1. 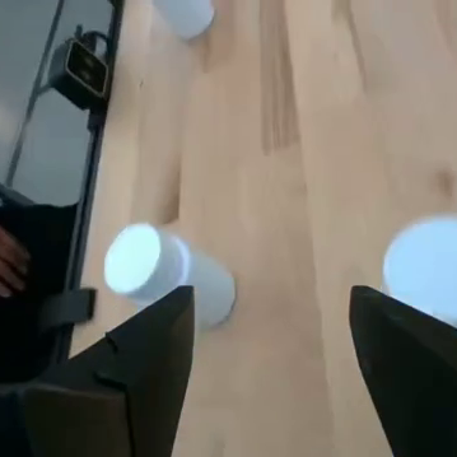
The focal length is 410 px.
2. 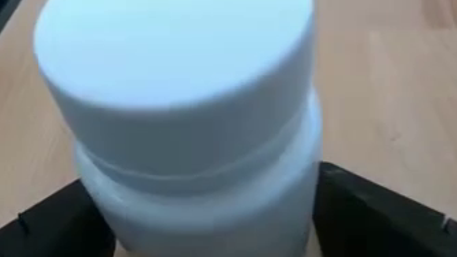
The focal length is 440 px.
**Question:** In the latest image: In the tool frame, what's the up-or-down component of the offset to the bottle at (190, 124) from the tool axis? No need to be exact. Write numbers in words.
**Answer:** thirty-eight millimetres up

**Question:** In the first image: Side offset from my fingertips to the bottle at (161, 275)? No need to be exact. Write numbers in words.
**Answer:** forty-five millimetres left

